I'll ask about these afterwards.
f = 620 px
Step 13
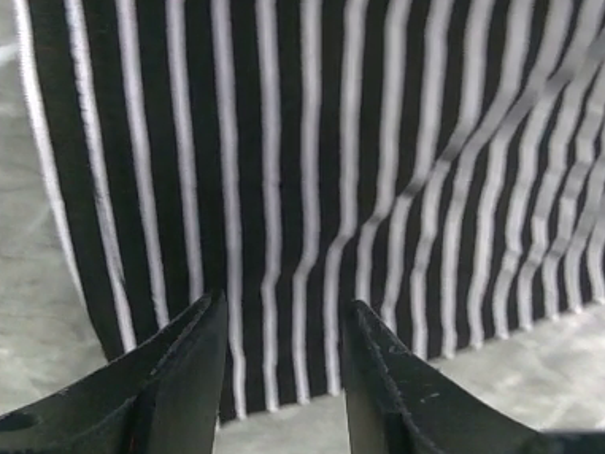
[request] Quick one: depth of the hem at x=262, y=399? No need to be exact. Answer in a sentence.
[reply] The hem at x=262, y=399 is at a depth of 191 millimetres.
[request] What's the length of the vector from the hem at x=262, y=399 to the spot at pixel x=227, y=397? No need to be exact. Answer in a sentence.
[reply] distance from the hem at x=262, y=399 to the spot at pixel x=227, y=397 is roughly 12 millimetres
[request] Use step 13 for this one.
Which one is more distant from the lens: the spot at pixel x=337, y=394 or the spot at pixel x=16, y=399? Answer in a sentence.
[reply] Ranking the spot at pixel x=337, y=394 and the spot at pixel x=16, y=399 by depth, the farther comes out as the spot at pixel x=337, y=394.
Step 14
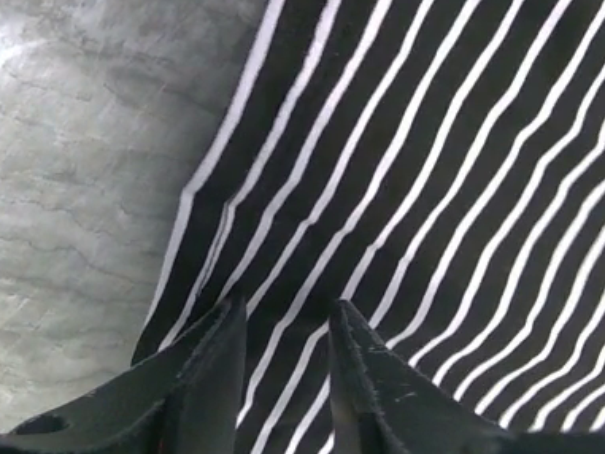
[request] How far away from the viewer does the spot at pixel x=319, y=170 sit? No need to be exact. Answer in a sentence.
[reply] The depth of the spot at pixel x=319, y=170 is 138 millimetres.
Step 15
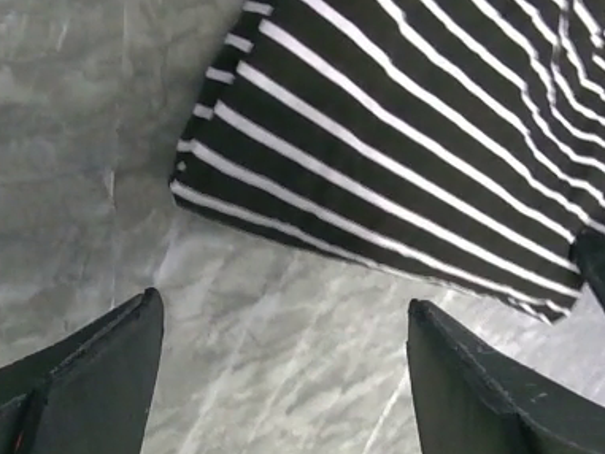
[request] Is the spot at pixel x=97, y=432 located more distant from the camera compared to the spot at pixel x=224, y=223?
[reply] no
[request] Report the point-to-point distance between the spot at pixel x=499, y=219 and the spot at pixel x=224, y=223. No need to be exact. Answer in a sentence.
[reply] As the crow flies, the spot at pixel x=499, y=219 to the spot at pixel x=224, y=223 is 104 millimetres.
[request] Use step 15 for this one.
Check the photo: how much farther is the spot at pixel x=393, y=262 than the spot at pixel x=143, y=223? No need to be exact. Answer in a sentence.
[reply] Subtracting the depth of the spot at pixel x=143, y=223 from that of the spot at pixel x=393, y=262 gives 43 millimetres.
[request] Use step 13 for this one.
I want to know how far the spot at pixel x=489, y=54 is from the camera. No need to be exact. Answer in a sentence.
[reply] The camera sees the spot at pixel x=489, y=54 at a depth of 156 millimetres.
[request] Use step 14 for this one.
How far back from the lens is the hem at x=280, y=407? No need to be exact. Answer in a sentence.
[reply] In camera coordinates, the hem at x=280, y=407 has a depth of 174 millimetres.
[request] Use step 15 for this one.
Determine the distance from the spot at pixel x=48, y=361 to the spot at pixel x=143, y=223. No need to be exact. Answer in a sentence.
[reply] The segment joining the spot at pixel x=48, y=361 and the spot at pixel x=143, y=223 has a length of 69 millimetres.
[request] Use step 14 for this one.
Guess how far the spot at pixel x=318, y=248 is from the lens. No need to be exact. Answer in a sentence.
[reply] The z-distance from the camera to the spot at pixel x=318, y=248 is 149 millimetres.
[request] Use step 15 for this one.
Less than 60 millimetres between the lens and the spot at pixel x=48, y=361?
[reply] no
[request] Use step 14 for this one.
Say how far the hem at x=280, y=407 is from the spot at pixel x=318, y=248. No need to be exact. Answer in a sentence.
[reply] From the hem at x=280, y=407 to the spot at pixel x=318, y=248 it is 53 millimetres.
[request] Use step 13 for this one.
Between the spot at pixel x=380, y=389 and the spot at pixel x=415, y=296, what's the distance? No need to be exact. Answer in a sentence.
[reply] The spot at pixel x=380, y=389 and the spot at pixel x=415, y=296 are 103 millimetres apart.
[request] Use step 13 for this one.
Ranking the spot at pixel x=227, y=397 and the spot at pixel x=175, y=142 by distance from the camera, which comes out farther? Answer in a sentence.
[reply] Checking the spot at pixel x=227, y=397 against the spot at pixel x=175, y=142, the farther from the camera turns out to be the spot at pixel x=227, y=397.
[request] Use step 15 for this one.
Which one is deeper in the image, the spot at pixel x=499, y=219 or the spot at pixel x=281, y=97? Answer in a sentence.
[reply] Of the spot at pixel x=281, y=97 and the spot at pixel x=499, y=219, the camera is farther from the spot at pixel x=499, y=219.
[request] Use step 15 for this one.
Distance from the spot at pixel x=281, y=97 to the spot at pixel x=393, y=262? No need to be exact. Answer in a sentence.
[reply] In the real scene, the spot at pixel x=393, y=262 and the spot at pixel x=281, y=97 are separated by 73 millimetres, point to point.
